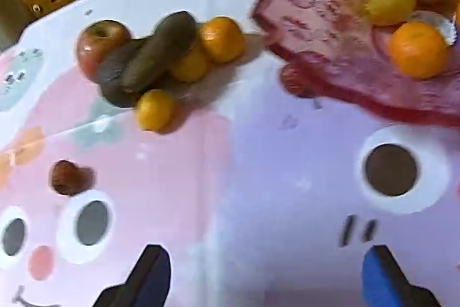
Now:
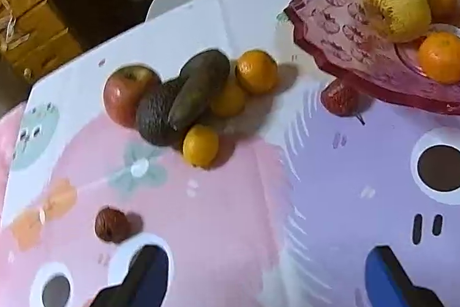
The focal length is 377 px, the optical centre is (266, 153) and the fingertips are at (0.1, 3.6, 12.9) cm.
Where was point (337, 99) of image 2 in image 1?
[293, 80]
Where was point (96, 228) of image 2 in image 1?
[51, 179]
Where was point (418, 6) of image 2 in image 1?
out of view
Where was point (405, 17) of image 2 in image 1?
out of view
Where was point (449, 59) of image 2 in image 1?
[418, 53]
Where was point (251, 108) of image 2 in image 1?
[212, 76]
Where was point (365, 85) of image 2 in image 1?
[315, 72]
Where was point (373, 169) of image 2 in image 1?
[317, 158]
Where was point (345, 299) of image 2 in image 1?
[262, 286]
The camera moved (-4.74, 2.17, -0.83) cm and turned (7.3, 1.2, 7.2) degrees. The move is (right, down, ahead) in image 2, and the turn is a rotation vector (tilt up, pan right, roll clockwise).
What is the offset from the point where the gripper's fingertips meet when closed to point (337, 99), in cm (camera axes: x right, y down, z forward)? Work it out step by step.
In image 1: (293, 80)
Lens distortion: small
With the camera's turn undone = (293, 80) rotated by (-7.3, -1.2, -7.2) degrees = (278, 127)
Disparity in x = 278 - 337 = -59 px
Pixels from centre = 278 - 266 = 12 px
Depth = (focal length * move right - pixels from centre * move ahead) / disparity = (377 * (-4.74) - 12 * (-0.83)) / (-59) = (-1786.98 - (-9.96)) / (-59) = -1777.02 / (-59) = 30.1 cm
Right of the camera = (x - centre x) * depth / focal length = (337 - 266) * 30.1 / 377 = 5.7 cm
Down from the camera = (y - centre y) * depth / focal length = (99 - 153) * 30.1 / 377 = -4.3 cm
Offset = (right, down, depth) - fingertips = (5.7, -4.3, 30.1) - (0.1, 3.6, 12.9) = (5.6, -7.9, 17.2) cm
Is that point where the fingertips would close? no
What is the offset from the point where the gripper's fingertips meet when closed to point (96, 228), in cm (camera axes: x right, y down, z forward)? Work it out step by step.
In image 1: (51, 179)
Lens distortion: too large to triangulate
Depth ~ 30.3 cm
Right of the camera ~ -15.0 cm
Down from the camera ~ 6.6 cm
Offset = (right, down, depth) - fingertips = (-15.0, 6.6, 30.3) - (0.1, 3.6, 12.9) = (-15.1, 3.0, 17.4) cm
Is that point where the fingertips would close? no
